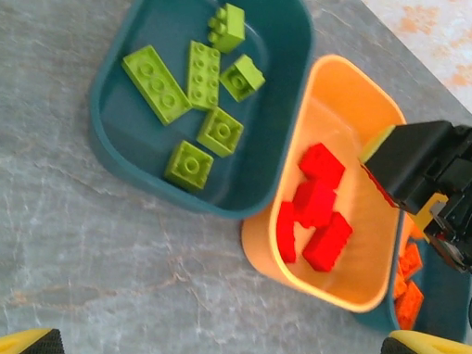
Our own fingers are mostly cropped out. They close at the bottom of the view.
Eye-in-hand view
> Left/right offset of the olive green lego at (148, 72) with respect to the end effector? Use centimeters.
left: 6.5
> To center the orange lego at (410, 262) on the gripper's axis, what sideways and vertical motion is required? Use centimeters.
right: 24.0, down: 18.7
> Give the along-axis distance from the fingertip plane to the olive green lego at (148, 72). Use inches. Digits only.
10.7
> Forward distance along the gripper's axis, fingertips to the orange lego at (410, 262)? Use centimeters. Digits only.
32.2
